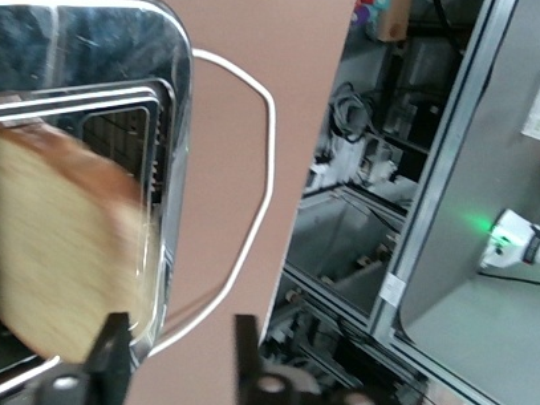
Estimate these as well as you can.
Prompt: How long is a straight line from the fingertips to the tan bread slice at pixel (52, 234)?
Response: roughly 2.3 inches

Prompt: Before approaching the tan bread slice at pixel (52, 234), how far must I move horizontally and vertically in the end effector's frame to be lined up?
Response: 1.8 inches left, 1.2 inches up

